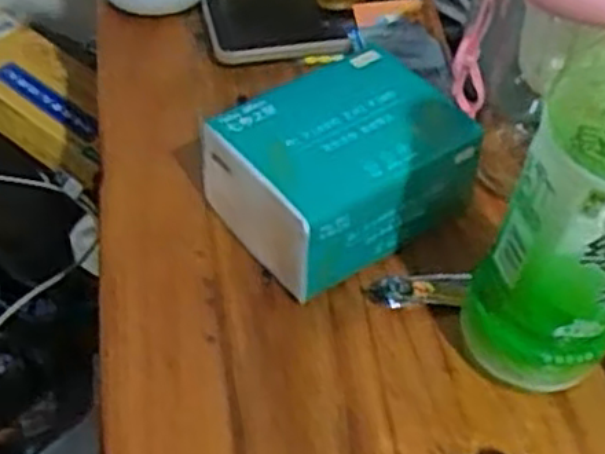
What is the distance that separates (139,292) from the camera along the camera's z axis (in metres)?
0.485

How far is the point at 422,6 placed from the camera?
0.605 metres

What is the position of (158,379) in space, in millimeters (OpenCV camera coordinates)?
(-71, 75, 450)

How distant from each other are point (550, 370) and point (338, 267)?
4.39 inches

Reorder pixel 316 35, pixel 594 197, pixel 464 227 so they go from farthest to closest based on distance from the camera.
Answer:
pixel 316 35, pixel 464 227, pixel 594 197

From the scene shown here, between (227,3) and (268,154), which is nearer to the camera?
(268,154)

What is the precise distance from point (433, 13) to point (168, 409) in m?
0.317

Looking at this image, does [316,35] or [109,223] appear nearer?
[109,223]

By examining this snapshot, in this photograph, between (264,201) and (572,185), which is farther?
(264,201)

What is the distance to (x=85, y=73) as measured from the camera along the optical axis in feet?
3.047

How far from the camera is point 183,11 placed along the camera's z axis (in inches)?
25.30

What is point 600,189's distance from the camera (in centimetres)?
34.3

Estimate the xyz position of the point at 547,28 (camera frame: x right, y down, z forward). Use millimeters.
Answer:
(121, -99, 469)

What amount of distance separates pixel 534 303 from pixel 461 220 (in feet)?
0.415

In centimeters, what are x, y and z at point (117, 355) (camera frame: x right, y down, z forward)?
(-9.4, 6.5, 45.9)

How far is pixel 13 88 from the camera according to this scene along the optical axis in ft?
2.666

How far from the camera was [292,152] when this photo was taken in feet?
1.508

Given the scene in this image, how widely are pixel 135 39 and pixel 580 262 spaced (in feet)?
1.235

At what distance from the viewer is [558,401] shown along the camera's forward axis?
1.476 ft

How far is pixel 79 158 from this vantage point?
0.797 meters

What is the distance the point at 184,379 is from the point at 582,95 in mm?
223

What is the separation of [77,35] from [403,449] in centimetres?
60.8

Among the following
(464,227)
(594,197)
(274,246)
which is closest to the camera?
(594,197)
